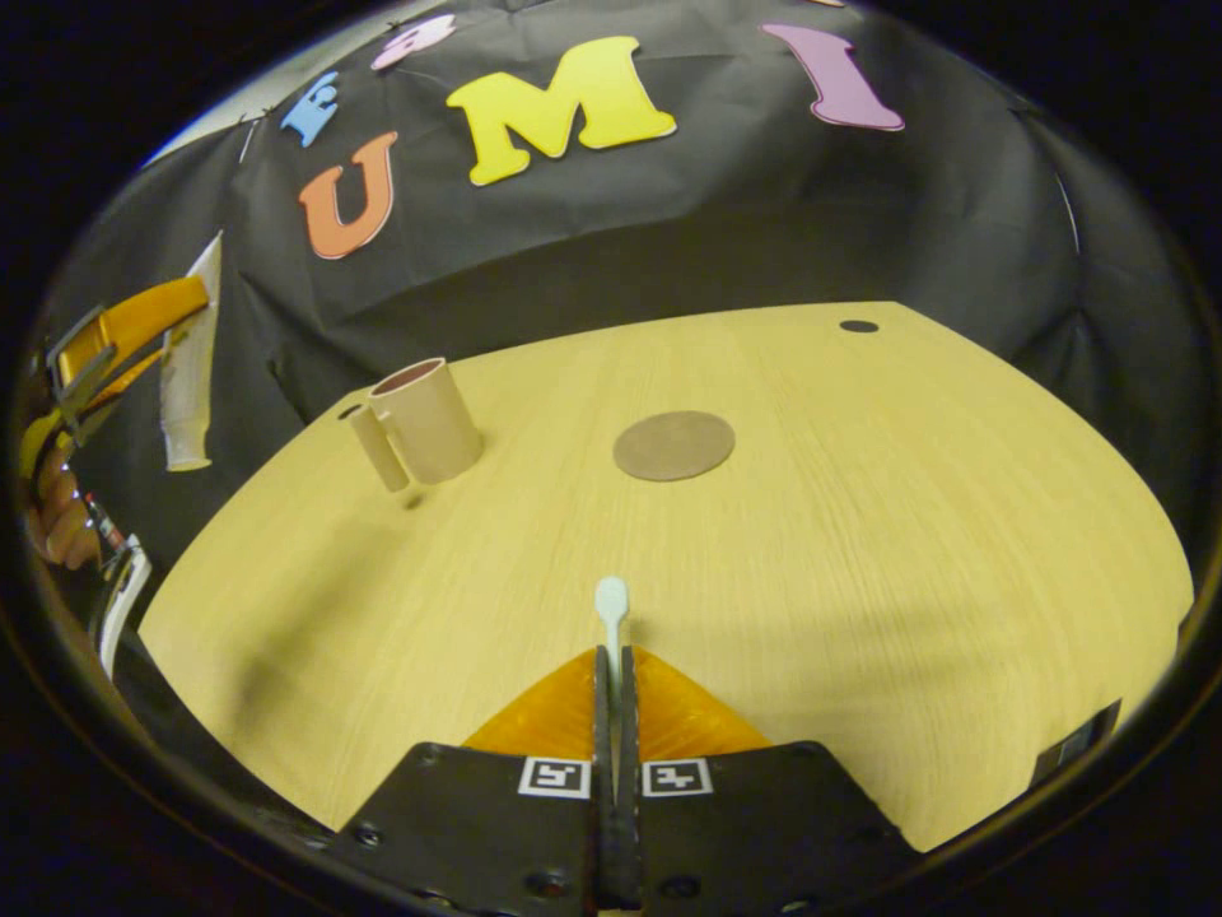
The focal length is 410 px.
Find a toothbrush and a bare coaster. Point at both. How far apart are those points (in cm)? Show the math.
Toothbrush: at (611, 601), depth ≈ 14.5 cm
Bare coaster: at (675, 445), depth ≈ 32.5 cm
Difference in the image plane ≈ 9.0 cm
Depth difference = 32.5 - 14.5 = 18.0 cm
Total distance = √(difference in the image plane² + depth difference²) = √(9.0² + 18.0²) = 20.1 cm
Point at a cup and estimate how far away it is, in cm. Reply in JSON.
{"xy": [425, 417], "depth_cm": 31.0}
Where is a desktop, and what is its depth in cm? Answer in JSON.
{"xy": [848, 535], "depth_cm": 21.2}
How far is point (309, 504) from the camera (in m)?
0.380
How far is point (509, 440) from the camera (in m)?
0.393
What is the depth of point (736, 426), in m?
0.333
